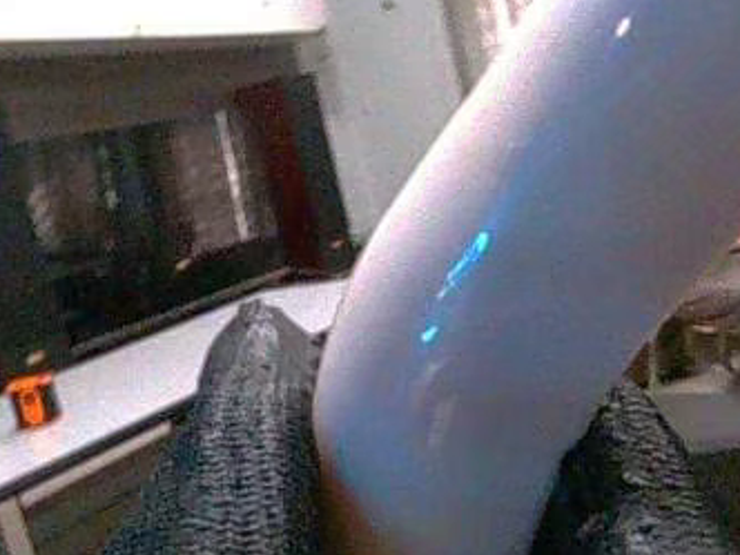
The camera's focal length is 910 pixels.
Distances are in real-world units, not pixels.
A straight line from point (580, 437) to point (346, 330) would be 2.0 centimeters long.
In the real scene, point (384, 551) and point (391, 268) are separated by 2.2 centimeters, point to point.
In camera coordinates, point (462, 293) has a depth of 6.5 centimeters.
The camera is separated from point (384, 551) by 7.0 centimeters.
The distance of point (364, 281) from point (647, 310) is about 2.2 centimeters.
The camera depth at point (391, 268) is 7.1 centimeters.
